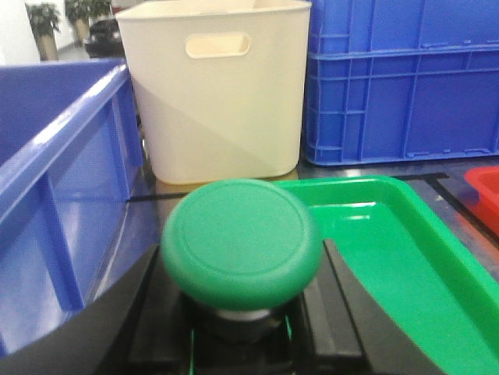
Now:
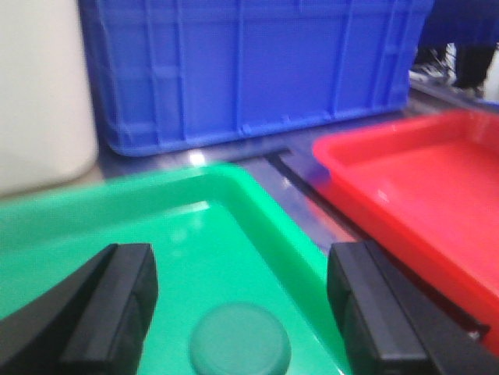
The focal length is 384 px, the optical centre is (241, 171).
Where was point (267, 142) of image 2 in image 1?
[427, 167]
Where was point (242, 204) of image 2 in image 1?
[401, 204]
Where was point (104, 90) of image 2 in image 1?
[310, 121]
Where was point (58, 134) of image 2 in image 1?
[280, 147]
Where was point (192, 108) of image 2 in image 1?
[368, 136]
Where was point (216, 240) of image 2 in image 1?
[379, 225]
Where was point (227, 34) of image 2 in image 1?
[402, 85]
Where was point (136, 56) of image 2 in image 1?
[335, 100]
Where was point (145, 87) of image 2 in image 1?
[337, 120]
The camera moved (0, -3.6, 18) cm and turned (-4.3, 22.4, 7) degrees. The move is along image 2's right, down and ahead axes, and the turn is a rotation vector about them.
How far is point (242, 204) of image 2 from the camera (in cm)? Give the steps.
Same point in image 1: (401, 204)
Lens distortion: small
Corrected for the turn = (401, 204) rotated by (4.3, -22.4, -7) degrees = (243, 164)
Parallax in y = 164 - 204 = -40 px
Pixels from centre = 164 - 171 = -7 px
Depth = (focal length * move down - pixels from centre * move ahead) / parallax = (384 * (-3.6) - (-7) * 18) / (-40) = (-1382.4 - (-126)) / (-40) = -1256.4 / (-40) = 31.4 cm
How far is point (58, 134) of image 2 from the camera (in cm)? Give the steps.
Same point in image 1: (280, 147)
Lens distortion: small
Corrected for the turn = (280, 147) rotated by (4.3, -22.4, -7) degrees = (121, 121)
Parallax in x = 121 - 58 = 63 px
Pixels from centre = 121 - 241 = -120 px
Depth = (focal length * move right - pixels from centre * move ahead) / parallax = (384 * 0 - (-120) * 18) / 63 = (0 - (-2160)) / 63 = 2160 / 63 = 34.3 cm
